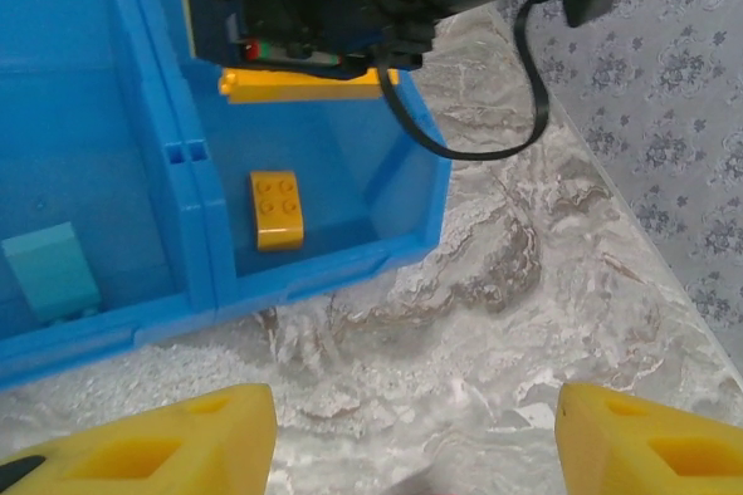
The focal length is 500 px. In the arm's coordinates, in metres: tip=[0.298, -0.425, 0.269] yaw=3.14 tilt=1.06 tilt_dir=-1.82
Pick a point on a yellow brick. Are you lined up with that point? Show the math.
Yellow brick: at (277, 210)
Spot straight below the gripper: (250, 491)
Gap right in the image ≈ -0.014 m, ignoring height (the point only appears right of the landing spot because of the viewpoint)
Gap up in the image ≈ 0.175 m
Image right, in the arm's axes = (cos(yaw), sin(yaw)) = (cos(3.14), sin(3.14)) = (-1.000, 0.002)
Image up, in the arm's axes = (-sin(yaw), cos(yaw)) = (-0.002, -1.000)
Move = gap right × image right + gap up × image up = -0.014 × (-1.000, 0.002) + 0.175 × (-0.002, -1.000) = (0.014, -0.175) m
New position = tip + move = (0.298, -0.425) + (0.014, -0.175) = (0.312, -0.600) m
Length of the move = √(0.014² + (-0.175)²) = 0.176 m
Lined up (within 0.02 m)? 0.176 ≥ 0.02, so no
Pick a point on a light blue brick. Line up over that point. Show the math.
Light blue brick: at (50, 274)
Spot straight below the gripper: (250, 491)
Gap right in the image ≈ -0.126 m
Gap up in the image ≈ 0.097 m
Image right, in the arm's axes = (cos(yaw), sin(yaw)) = (cos(3.14), sin(3.14)) = (-1.000, 0.002)
Image up, in the arm's axes = (-sin(yaw), cos(yaw)) = (-0.002, -1.000)
Move = gap right × image right + gap up × image up = -0.126 × (-1.000, 0.002) + 0.097 × (-0.002, -1.000) = (0.126, -0.097) m
New position = tip + move = (0.298, -0.425) + (0.126, -0.097) = (0.424, -0.522) m
Length of the move = √(0.126² + (-0.097)²) = 0.159 m
Lined up to begin with (within 0.02 m)? 0.159 ≥ 0.02, so no
